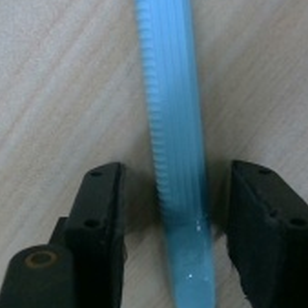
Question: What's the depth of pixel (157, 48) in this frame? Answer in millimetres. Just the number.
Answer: 96

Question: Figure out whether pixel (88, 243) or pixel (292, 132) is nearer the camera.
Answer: pixel (88, 243)

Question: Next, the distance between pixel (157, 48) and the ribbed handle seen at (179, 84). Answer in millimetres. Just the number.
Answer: 10

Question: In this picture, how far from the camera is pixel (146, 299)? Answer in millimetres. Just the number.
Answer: 122

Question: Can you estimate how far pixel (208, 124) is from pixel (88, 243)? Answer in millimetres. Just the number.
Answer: 51

